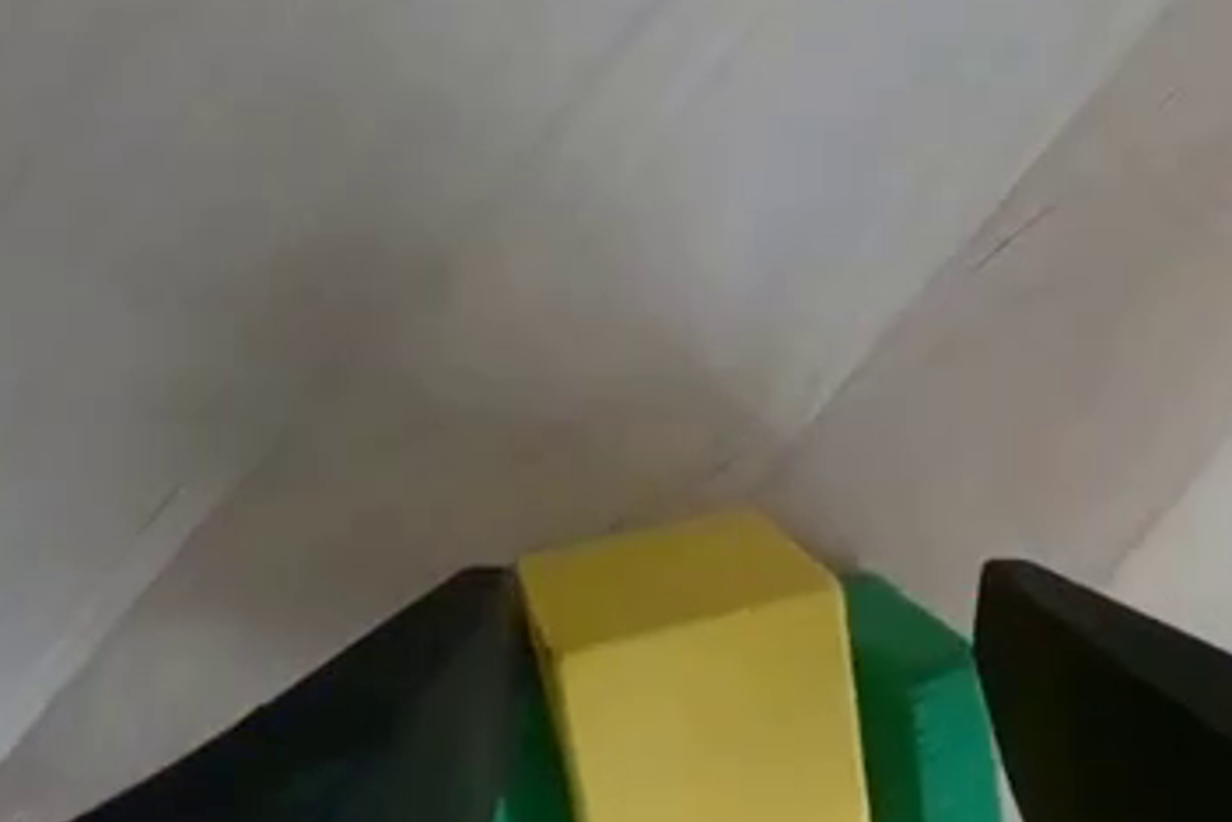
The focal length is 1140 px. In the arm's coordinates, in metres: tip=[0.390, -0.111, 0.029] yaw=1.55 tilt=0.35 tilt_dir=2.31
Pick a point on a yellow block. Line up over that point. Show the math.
Yellow block: pixel (698, 771)
Going straight down, the gripper lands at: (725, 631)
Gap right in the image ≈ -0.003 m
Gap up in the image ≈ -0.014 m
Image right, in the arm's axes = (cos(yaw), sin(yaw)) = (cos(1.55), sin(1.55)) = (0.021, 1.000)
Image up, in the arm's axes = (-sin(yaw), cos(yaw)) = (-1.000, 0.021)
Move = gap right × image right + gap up × image up = -0.003 × (0.021, 1.000) + (-0.014) × (-1.000, 0.021) = (0.014, -0.003) m
New position = tip + move = (0.390, -0.111) + (0.014, -0.003) = (0.404, -0.114) m
Length of the move = √(0.014² + (-0.003)²) = 0.014 m
Already lined up (within 0.02 m)? 0.014 < 0.02, so yes
